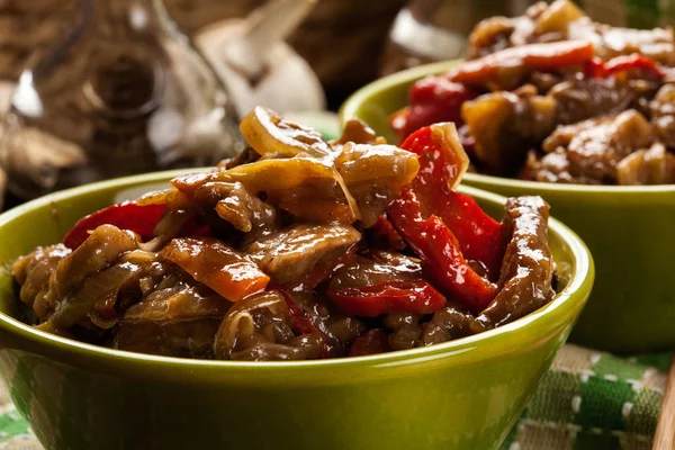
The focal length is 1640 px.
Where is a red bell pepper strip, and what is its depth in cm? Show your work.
Pixel: (450, 201)
Opposite edges: (419, 129), (495, 278)
Size in pixels = √((495 − 419)² + (278 − 129)²) = 167 px
Actual size ≈ 4.0 cm
Distance from the camera = focal length × actual size / size in pixels = 1640 × 4.0 / 167 = 39.3 cm
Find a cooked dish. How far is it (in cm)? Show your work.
Pixel: (297, 252)
Opposite edges: (18, 279), (545, 230)
Size in pixels = √((545 − 18)² + (279 − 230)²) = 529 px
Actual size ≈ 11.7 cm
Distance from the camera = focal length × actual size / size in pixels = 1640 × 11.7 / 529 = 36.3 cm
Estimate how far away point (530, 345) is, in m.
0.35
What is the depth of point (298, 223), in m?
0.37
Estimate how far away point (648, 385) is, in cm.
43.3
